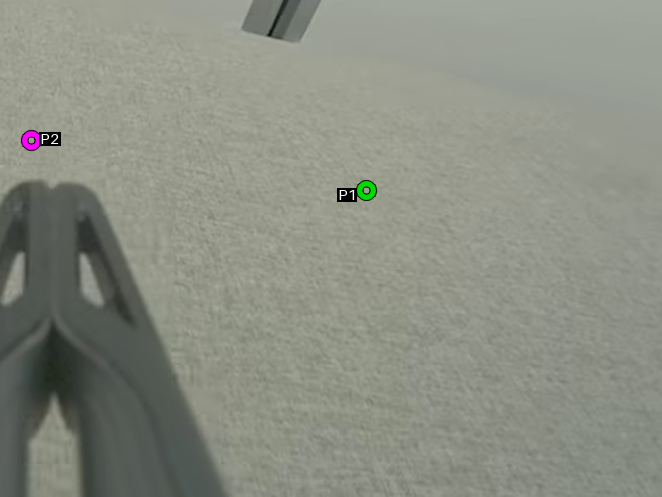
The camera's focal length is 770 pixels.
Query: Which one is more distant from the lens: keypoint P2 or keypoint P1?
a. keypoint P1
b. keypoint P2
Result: a.
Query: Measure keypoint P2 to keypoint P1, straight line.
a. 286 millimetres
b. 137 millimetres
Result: b.
